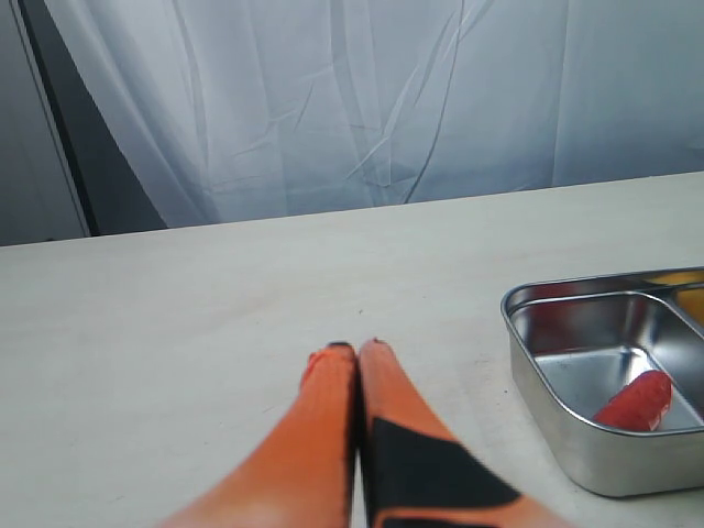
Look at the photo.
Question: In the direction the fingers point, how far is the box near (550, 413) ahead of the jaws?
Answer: 167mm

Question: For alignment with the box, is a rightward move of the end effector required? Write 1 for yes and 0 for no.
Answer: 1

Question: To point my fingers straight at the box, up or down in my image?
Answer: Down

